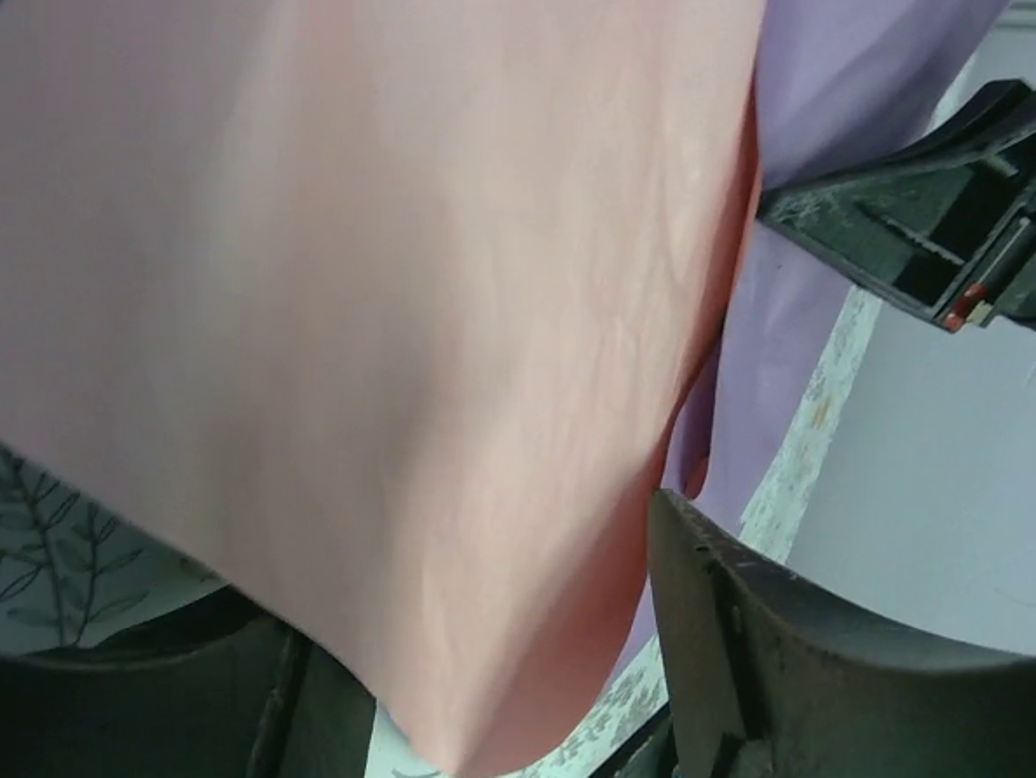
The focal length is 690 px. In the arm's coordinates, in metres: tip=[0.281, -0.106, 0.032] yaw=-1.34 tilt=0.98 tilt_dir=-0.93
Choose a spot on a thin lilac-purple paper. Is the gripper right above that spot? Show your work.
Thin lilac-purple paper: pixel (855, 74)
Going straight down, the gripper lands at: (427, 469)
Offset right in the image ≈ 0.229 m
Offset up in the image ≈ 0.077 m
Image right, in the arm's axes = (cos(yaw), sin(yaw)) = (cos(-1.34), sin(-1.34)) = (0.229, -0.973)
Image up, in the arm's axes = (-sin(yaw), cos(yaw)) = (0.973, 0.229)
Move = offset right × image right + offset up × image up = 0.229 × (0.229, -0.973) + 0.077 × (0.973, 0.229) = (0.127, -0.205) m
Target = tip + move = (0.281, -0.106) + (0.127, -0.205) = (0.408, -0.311) m
Distance to move = √(0.127² + (-0.205)²) = 0.241 m
Lined up (within 0.02 m)? 0.241 ≥ 0.02, so no
